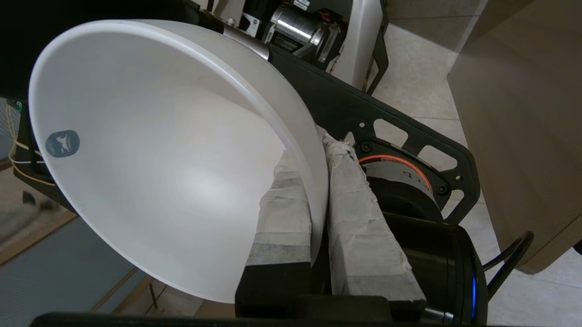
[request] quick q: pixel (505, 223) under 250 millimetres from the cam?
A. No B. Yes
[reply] A. No
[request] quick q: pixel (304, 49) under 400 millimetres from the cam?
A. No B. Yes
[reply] A. No
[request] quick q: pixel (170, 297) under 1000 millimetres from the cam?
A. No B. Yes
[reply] A. No
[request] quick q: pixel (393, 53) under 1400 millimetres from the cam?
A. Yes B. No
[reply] A. Yes
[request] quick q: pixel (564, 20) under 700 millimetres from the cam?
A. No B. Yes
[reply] B. Yes
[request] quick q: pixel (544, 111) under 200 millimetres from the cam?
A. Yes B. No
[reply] B. No
